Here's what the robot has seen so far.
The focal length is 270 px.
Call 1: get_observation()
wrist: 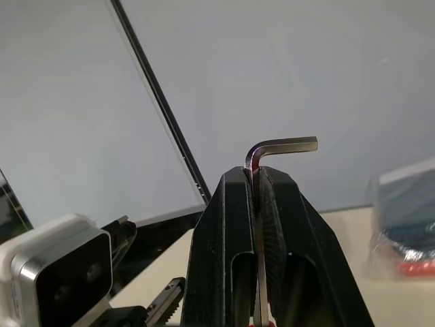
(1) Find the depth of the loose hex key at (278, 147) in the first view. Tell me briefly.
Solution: It's about 10 cm away.
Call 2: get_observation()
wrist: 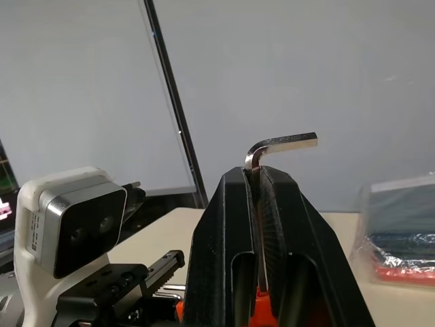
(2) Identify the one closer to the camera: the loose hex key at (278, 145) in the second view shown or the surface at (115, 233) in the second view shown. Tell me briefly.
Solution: That would be the loose hex key at (278, 145) in the second view shown.
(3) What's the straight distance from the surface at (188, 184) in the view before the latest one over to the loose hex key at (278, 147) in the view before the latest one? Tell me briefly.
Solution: It comes to 93 cm.
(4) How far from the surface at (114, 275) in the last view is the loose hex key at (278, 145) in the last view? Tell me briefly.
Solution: It's about 11 cm.
